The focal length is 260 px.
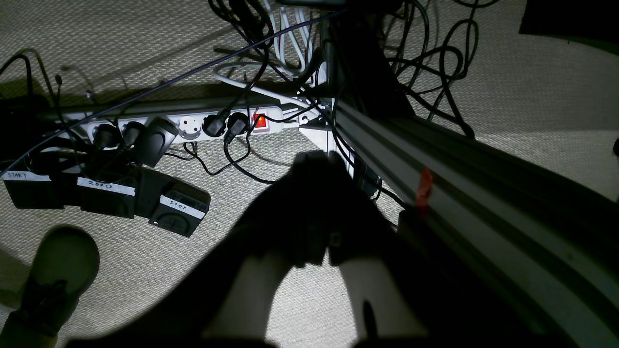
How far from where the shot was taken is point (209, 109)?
1.590ft

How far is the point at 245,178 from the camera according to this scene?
22.22 inches

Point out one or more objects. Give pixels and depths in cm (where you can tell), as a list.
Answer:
- woven carpet (146, 261)
- white power strip (194, 126): 48.8 cm
- shoe (58, 271)
- lit red switch (259, 120)
- aluminium frame rail (464, 194)

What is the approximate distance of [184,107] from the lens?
0.48 meters

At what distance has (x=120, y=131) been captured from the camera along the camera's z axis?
477 millimetres
